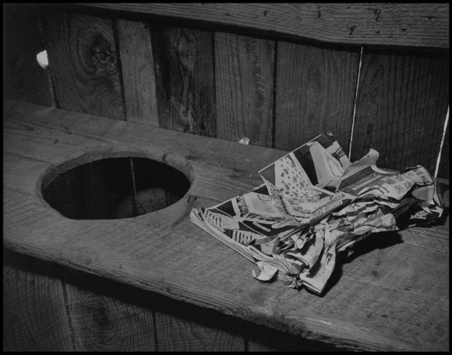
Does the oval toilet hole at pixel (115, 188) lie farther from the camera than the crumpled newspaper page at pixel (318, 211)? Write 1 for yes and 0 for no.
1
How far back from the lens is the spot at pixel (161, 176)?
5.2 feet.
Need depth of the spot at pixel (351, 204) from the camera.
Somewhere near 4.2 feet.
